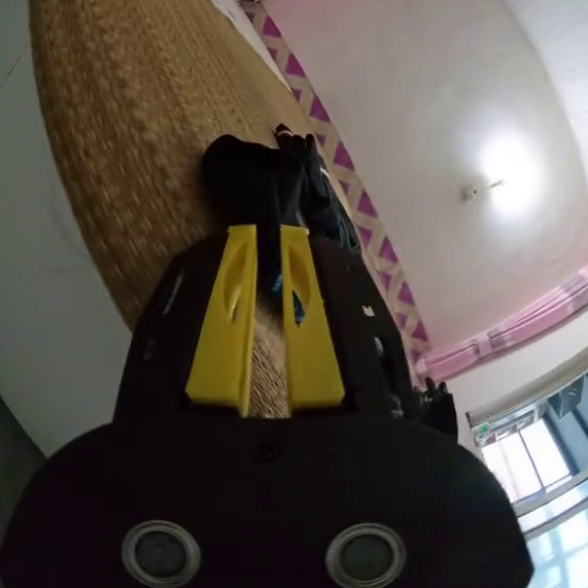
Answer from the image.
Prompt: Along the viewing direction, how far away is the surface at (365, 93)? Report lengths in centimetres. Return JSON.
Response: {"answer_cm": 176.3}

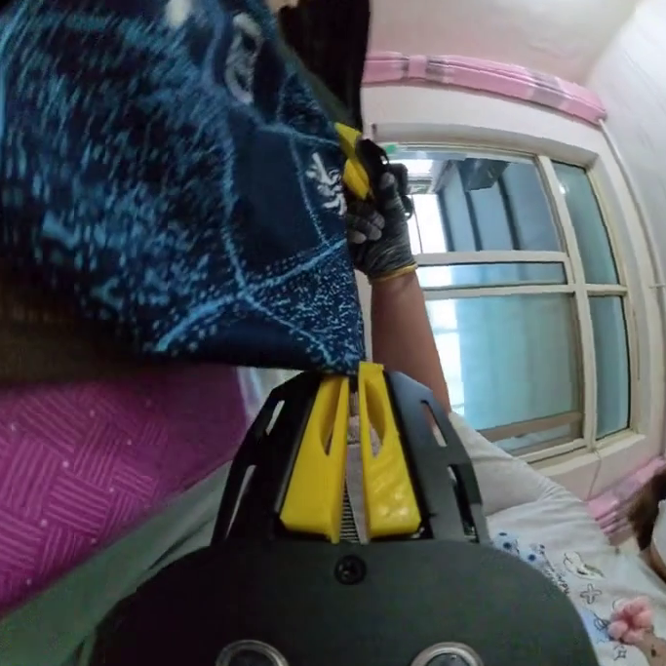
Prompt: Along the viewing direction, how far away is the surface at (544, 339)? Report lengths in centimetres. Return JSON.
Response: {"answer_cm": 123.1}

